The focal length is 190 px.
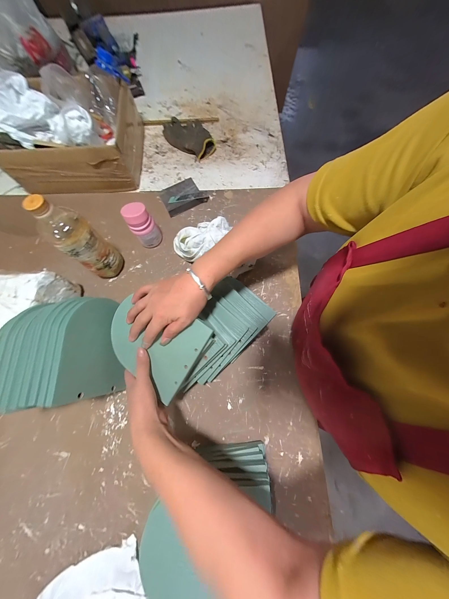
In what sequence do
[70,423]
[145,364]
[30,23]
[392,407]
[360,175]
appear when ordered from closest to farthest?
[392,407] → [360,175] → [145,364] → [70,423] → [30,23]

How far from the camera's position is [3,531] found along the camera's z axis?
0.352 metres

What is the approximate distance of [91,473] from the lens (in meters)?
0.371

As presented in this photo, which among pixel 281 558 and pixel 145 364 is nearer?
pixel 281 558

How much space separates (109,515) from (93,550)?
0.051 m

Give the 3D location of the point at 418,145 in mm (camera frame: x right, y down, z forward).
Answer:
(157, -124, 157)

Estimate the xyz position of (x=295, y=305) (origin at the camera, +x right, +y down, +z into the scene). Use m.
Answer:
(0.164, 0.015, 0.445)

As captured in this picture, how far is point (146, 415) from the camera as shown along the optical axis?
0.891ft

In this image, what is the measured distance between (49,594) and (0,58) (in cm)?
120.8

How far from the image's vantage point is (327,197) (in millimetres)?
238

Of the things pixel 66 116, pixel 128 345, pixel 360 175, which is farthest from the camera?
pixel 66 116

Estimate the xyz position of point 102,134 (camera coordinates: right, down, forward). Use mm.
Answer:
(-327, -443, 522)

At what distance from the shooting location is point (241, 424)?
0.388 metres

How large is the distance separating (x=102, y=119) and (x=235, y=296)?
2.038ft

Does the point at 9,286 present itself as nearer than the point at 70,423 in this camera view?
Yes

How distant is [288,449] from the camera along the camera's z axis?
37.6 centimetres

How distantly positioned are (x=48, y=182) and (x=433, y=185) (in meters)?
0.765

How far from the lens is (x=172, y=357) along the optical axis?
31.2 cm

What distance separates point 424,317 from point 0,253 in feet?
2.674

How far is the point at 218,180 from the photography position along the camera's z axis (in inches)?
22.22

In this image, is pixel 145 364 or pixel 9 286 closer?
pixel 145 364

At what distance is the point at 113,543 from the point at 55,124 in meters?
0.877

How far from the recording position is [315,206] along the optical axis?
10.08 inches
